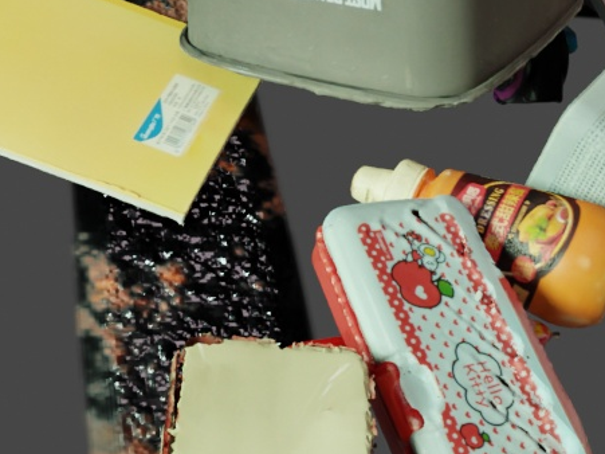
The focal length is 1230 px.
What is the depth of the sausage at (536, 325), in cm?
60.2
